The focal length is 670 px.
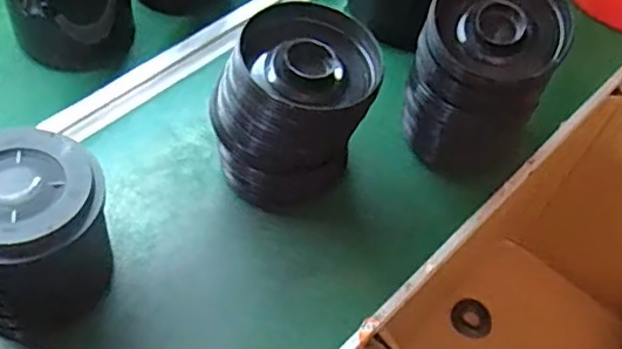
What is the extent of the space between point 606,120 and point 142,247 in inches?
24.27

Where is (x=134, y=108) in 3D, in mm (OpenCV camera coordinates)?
(-187, -70, 696)

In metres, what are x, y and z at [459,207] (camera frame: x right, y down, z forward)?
(0.147, 0.033, 0.665)

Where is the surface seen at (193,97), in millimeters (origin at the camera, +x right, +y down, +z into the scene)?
(-127, -83, 715)

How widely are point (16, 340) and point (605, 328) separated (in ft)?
2.734

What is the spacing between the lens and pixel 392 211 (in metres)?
0.658

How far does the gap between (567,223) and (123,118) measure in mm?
674

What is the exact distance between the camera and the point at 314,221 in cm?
64.7

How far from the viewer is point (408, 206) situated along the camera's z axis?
66.4 cm

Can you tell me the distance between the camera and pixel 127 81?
0.712 m

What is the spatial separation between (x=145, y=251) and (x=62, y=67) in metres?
0.263

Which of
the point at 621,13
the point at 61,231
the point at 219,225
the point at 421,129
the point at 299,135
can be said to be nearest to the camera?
the point at 61,231

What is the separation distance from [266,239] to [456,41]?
0.255 m

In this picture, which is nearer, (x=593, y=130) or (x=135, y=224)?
(x=135, y=224)

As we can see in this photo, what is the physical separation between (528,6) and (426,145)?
0.574 ft

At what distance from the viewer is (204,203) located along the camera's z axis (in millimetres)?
644

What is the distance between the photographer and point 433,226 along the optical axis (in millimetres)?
647

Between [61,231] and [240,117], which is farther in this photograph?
[240,117]

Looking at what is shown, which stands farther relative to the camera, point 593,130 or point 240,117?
point 593,130

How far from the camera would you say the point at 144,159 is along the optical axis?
2.159 ft

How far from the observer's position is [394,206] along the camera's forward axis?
0.663 meters

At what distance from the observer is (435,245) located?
24.95 inches

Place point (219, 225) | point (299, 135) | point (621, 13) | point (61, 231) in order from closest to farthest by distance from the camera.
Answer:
point (61, 231) < point (299, 135) < point (219, 225) < point (621, 13)
